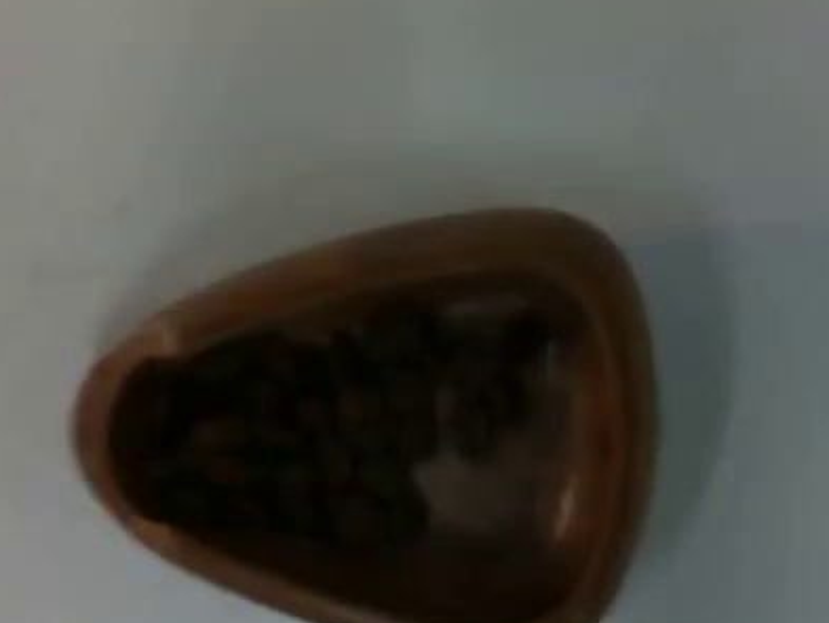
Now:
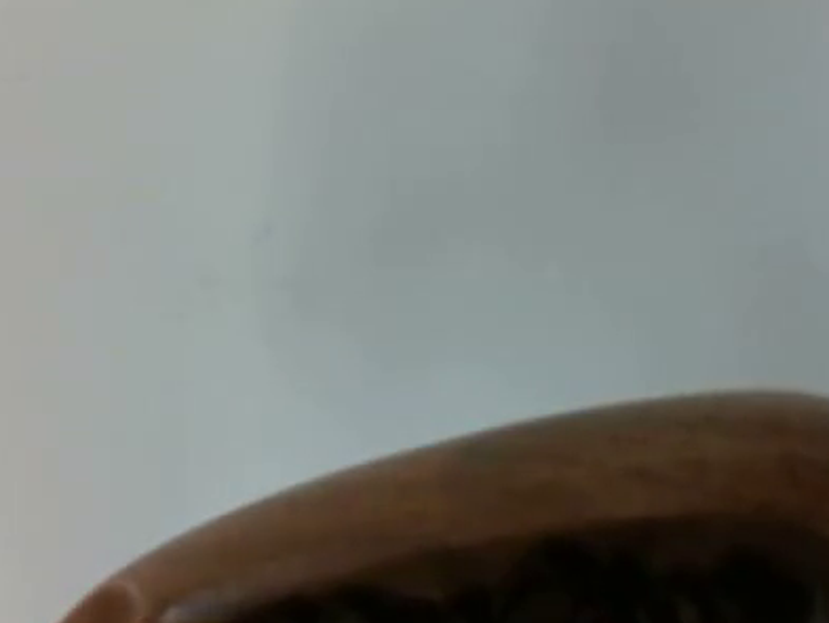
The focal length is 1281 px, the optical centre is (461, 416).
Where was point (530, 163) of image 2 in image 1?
[478, 138]
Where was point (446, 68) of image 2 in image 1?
[362, 0]
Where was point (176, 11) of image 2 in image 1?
out of view
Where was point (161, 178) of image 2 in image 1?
out of view
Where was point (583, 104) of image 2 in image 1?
[552, 58]
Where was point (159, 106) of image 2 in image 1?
out of view
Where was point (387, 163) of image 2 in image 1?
[280, 133]
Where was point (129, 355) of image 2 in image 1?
out of view
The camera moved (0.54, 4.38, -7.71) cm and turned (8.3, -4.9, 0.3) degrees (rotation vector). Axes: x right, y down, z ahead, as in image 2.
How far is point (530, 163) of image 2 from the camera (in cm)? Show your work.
In image 1: (478, 138)
Lens distortion: small
With the camera's turn undone = (478, 138) rotated by (-8.3, 4.9, -0.3) degrees = (586, 327)
Shift in y = 327 - 163 = 164 px
Pixels from centre = 327 - 416 = -89 px
Depth = (focal length * move down - pixels from centre * move ahead) / shift = (1281 * 4.38 - (-89) * (-7.71)) / 164 = (5610.78 - 686.19) / 164 = 4924.59 / 164 = 30.0 cm
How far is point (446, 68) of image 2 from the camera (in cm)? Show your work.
In image 1: (362, 0)
Lens distortion: small
With the camera's turn undone = (362, 0) rotated by (-8.3, 4.9, -0.3) degrees = (472, 198)
Shift in y = 198 - 68 = 130 px
Pixels from centre = 198 - 416 = -218 px
Depth = (focal length * move down - pixels from centre * move ahead) / shift = (1281 * 4.38 - (-218) * (-7.71)) / 130 = (5610.78 - 1680.78) / 130 = 3930 / 130 = 30.2 cm
